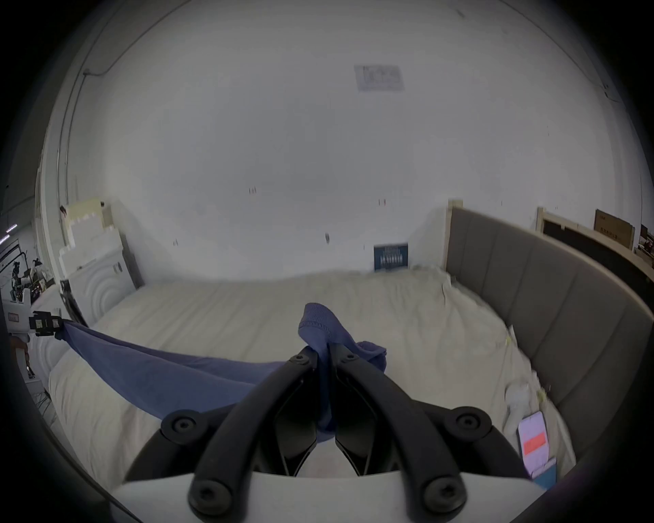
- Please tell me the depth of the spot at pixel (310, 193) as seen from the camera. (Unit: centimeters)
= 85.3
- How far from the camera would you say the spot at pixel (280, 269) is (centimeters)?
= 100.4
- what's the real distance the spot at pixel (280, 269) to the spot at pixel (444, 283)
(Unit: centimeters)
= 78.2
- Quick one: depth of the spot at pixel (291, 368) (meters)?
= 0.077
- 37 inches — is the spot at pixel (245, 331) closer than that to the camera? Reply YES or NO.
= YES
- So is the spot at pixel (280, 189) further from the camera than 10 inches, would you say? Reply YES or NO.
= YES
